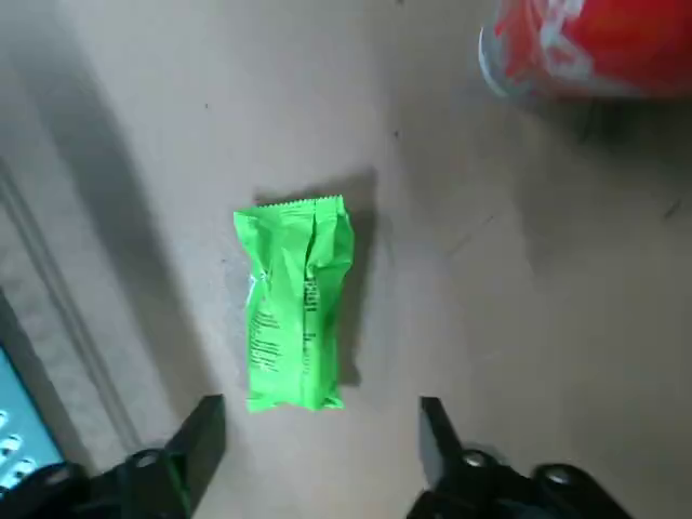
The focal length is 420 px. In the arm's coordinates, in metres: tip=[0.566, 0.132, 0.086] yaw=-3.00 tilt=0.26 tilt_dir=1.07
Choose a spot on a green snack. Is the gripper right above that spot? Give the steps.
Green snack: at (294, 302)
Spot straight below the gripper: (355, 313)
Gap right in the image: about -0.024 m
Gap up in the image: about 0.021 m
Image right, in the arm's axes = (cos(yaw), sin(yaw)) = (cos(-3.00), sin(-3.00)) = (-0.990, -0.141)
Image up, in the arm's axes = (-sin(yaw), cos(yaw)) = (0.141, -0.990)
Move = gap right * image right + gap up * image up = -0.024 * (-0.990, -0.141) + 0.021 * (0.141, -0.990) = (0.027, -0.017) m
Target = tip + move = (0.566, 0.132) + (0.027, -0.017) = (0.593, 0.115) m
Length of the move = sqrt(0.027^2 + (-0.017)^2) = 0.032 m
Lined up (within 0.02 m)? 0.032 >= 0.02, so no
